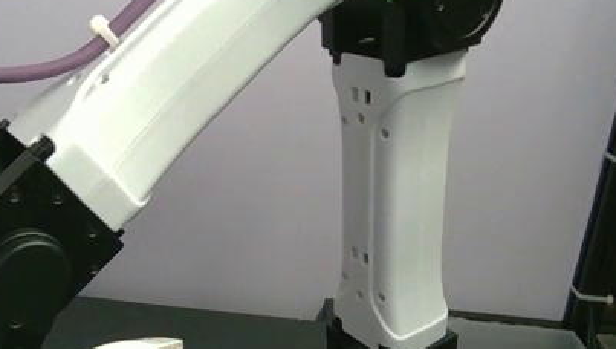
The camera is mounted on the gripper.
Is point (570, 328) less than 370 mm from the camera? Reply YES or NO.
NO.
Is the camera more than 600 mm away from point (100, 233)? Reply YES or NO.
NO.
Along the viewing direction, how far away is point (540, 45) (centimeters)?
74.2
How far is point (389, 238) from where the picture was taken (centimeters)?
40.5
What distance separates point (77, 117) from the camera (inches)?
10.2
